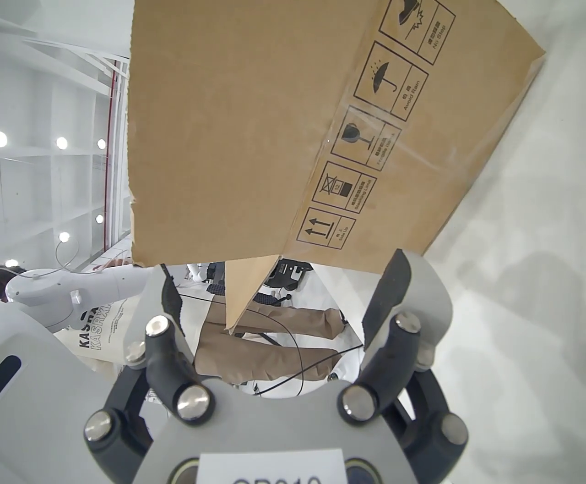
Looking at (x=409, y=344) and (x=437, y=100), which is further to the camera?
(x=437, y=100)

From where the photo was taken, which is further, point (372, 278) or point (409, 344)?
point (372, 278)

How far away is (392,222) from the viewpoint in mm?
223

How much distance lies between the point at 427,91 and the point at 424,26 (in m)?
0.043

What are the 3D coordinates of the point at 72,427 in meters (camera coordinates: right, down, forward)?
(-0.319, 0.277, 0.301)

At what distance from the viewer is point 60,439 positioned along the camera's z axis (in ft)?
0.912

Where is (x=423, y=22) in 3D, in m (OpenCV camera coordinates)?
(0.093, -0.149, 0.134)

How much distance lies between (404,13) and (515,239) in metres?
0.188

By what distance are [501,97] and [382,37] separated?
131 millimetres

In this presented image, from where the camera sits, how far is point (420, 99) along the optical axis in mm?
162

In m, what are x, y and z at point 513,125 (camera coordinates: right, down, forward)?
(0.206, -0.105, 0.180)

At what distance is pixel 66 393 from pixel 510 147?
660mm

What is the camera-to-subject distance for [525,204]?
0.164 m

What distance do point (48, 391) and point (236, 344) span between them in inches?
26.17

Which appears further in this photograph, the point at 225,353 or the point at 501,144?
the point at 225,353

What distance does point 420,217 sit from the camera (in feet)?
0.745

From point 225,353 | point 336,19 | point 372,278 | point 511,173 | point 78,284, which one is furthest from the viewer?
point 225,353

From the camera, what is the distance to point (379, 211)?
0.212 metres

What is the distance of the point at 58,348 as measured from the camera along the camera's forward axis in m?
0.362

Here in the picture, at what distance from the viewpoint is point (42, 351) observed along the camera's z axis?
1.089ft

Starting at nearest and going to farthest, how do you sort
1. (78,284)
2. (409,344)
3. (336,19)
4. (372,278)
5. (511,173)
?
(409,344) → (336,19) → (511,173) → (372,278) → (78,284)

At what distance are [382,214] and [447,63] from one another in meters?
0.128

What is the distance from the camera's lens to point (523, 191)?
16.7 cm
